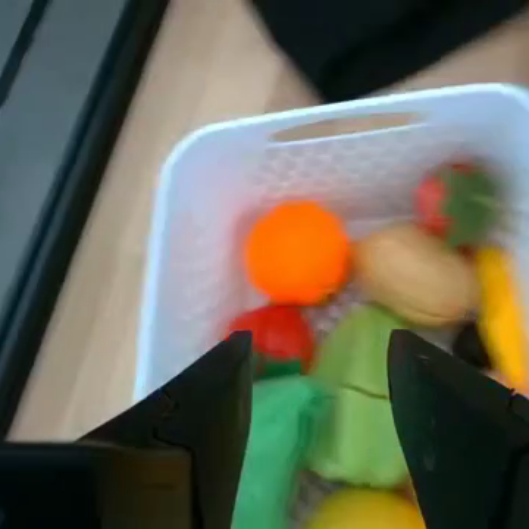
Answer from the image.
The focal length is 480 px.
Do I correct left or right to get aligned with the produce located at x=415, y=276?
Right, I think.
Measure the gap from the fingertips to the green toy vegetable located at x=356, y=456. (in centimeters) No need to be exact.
The green toy vegetable located at x=356, y=456 is 8cm away.
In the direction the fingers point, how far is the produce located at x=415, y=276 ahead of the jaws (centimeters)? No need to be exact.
The produce located at x=415, y=276 is 9cm ahead.
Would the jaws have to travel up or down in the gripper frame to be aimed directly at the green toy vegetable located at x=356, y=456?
Move down.
